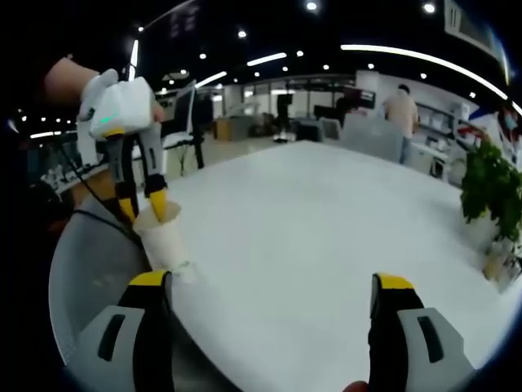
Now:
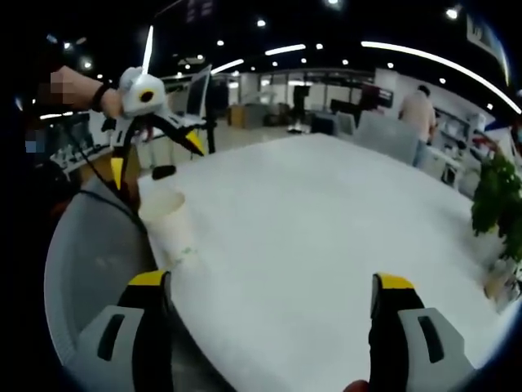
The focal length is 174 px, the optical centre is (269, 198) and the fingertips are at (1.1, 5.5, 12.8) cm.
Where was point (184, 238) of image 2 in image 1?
[181, 251]
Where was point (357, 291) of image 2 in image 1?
[354, 291]
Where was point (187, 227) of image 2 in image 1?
[183, 240]
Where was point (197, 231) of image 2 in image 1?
[193, 244]
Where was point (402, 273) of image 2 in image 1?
[401, 273]
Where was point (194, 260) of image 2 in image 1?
[192, 273]
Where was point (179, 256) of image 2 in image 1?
[178, 269]
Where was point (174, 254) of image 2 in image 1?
[172, 267]
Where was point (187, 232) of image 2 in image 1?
[183, 245]
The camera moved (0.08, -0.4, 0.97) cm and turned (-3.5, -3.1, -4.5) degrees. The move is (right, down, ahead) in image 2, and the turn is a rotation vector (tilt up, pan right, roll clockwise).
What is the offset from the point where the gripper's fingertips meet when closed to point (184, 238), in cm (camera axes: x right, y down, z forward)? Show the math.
In image 1: (181, 251)
Lens distortion: too large to triangulate
Depth by eye ≈ 21.5 cm
Right of the camera ≈ -11.8 cm
Down from the camera ≈ 5.5 cm
From the fingertips = (right, down, depth) − fingertips = (-11.8, 5.5, 21.5) − (1.1, 5.5, 12.8) = (-12.9, 0.0, 8.7) cm
Between the fingers? no
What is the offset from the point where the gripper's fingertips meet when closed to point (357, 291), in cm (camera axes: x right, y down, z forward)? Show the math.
In image 1: (354, 291)
Lens distortion: too large to triangulate
Depth by eye ≈ 21.4 cm
Right of the camera ≈ 13.6 cm
Down from the camera ≈ 14.2 cm
From the fingertips = (right, down, depth) − fingertips = (13.6, 14.2, 21.4) − (1.1, 5.5, 12.8) = (12.5, 8.7, 8.6) cm
Between the fingers? no
